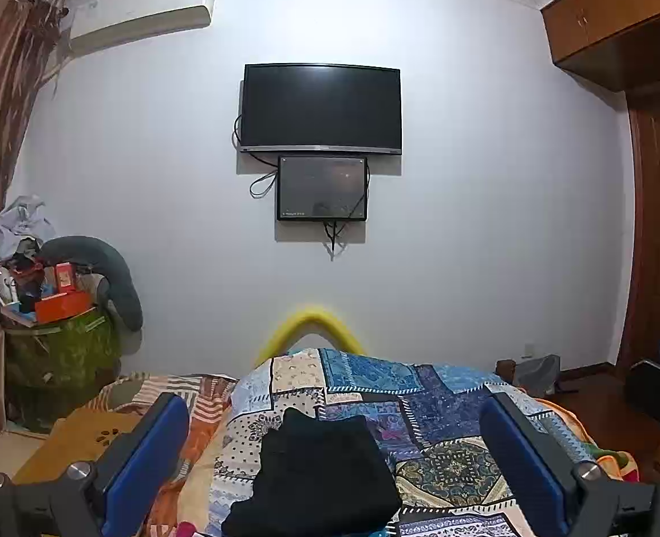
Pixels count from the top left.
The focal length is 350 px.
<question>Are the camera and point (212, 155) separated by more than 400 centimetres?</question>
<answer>No</answer>
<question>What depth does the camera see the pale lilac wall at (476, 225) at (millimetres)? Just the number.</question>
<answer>1692</answer>
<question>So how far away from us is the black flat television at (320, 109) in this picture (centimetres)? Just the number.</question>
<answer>147.8</answer>
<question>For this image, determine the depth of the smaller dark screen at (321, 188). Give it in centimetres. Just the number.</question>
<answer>152.6</answer>
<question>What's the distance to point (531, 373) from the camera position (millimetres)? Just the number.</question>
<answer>1575</answer>
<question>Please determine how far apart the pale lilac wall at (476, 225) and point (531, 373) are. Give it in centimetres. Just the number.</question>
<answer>83.2</answer>
